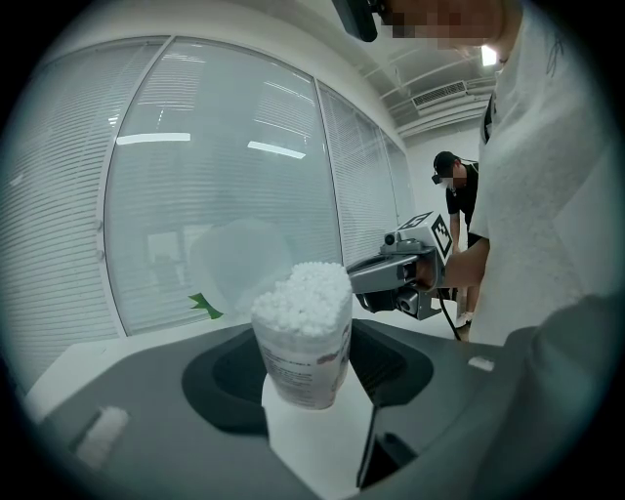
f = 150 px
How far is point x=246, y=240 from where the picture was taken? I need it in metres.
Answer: 0.550 m.
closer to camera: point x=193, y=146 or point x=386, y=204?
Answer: Point x=193, y=146.
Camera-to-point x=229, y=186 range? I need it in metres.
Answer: 0.500 m.
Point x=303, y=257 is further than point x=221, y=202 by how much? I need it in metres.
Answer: 0.230 m.
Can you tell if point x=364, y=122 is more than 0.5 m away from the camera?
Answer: Yes.
